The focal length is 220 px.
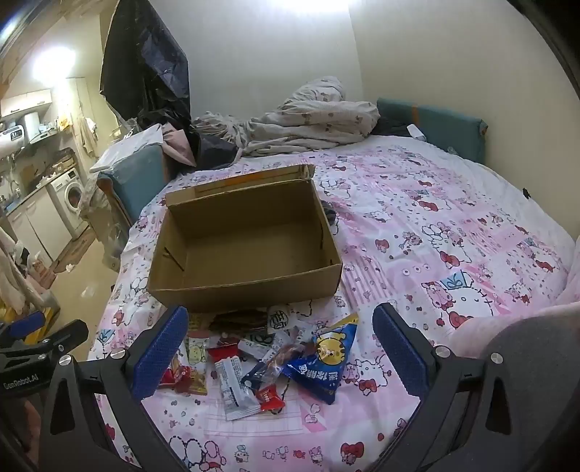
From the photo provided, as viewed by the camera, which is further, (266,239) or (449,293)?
(266,239)

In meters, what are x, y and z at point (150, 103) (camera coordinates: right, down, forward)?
(-0.741, -0.785, 0.930)

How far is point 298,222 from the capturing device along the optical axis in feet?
1.48

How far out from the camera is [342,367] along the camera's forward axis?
8.56 inches

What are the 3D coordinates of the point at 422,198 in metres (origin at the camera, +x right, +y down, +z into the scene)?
(0.381, -0.115, 0.509)

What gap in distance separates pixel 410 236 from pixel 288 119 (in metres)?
0.90

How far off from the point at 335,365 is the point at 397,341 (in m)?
0.17

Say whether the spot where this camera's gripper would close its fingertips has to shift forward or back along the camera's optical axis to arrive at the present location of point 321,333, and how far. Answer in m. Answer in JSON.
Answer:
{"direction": "forward", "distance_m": 0.115}

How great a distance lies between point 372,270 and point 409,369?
1.007ft

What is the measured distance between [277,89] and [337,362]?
69.21 inches

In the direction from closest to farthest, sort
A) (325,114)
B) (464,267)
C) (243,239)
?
(464,267), (243,239), (325,114)

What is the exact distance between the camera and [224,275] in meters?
0.39

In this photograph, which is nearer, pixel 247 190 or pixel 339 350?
pixel 339 350

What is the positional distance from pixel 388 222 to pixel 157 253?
0.46 meters

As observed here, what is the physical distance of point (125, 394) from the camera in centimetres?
4.3

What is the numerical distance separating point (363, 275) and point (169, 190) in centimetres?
82.3

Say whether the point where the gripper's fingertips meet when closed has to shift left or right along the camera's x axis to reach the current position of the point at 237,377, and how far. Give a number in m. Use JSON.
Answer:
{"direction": "left", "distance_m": 0.055}

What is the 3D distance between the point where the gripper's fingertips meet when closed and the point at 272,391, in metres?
0.17

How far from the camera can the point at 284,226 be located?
452mm

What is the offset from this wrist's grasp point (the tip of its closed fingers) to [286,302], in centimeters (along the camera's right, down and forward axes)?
(0.8, 5.9, 21.2)

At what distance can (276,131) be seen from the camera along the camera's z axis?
103.8 cm

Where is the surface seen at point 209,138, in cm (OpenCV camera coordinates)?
(-36.4, -52.5, 101.0)

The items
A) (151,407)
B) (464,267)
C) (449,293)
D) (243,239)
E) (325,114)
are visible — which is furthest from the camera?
(325,114)

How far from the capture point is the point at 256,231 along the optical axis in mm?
452

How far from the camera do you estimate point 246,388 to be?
22.5cm

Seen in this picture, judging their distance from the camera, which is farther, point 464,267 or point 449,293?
point 464,267

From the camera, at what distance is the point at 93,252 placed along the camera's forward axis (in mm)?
1535
